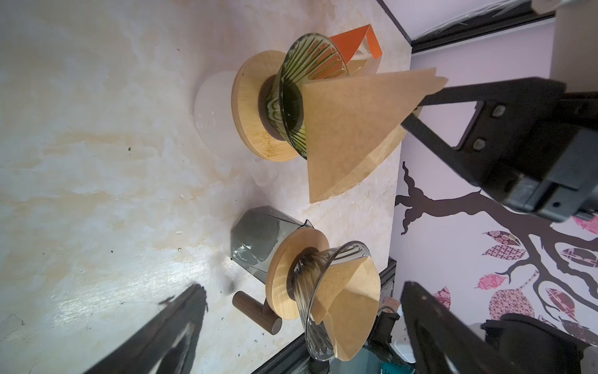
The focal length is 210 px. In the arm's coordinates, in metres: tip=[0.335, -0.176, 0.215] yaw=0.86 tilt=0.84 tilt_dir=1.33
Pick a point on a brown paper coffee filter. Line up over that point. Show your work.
Brown paper coffee filter: at (356, 111)
Where the gripper would land: (172, 210)
Gap right in the picture ≈ 0.085 m
Gap up in the picture ≈ 0.090 m
Picture right, in the arm's axes = (cos(yaw), sin(yaw)) = (cos(0.86), sin(0.86)) = (0.652, 0.758)
Picture up, in the arm's axes = (-sin(yaw), cos(yaw)) = (-0.758, 0.652)
Move = gap right · picture right + gap up · picture up = 0.085 · (0.652, 0.758) + 0.090 · (-0.758, 0.652) = (-0.013, 0.123) m
Target = tip + move = (0.335, -0.176) + (-0.013, 0.123) = (0.322, -0.053) m
Length of the move = √((-0.013)² + 0.123²) = 0.124 m
Lined up to begin with (within 0.02 m)? 0.124 ≥ 0.02, so no
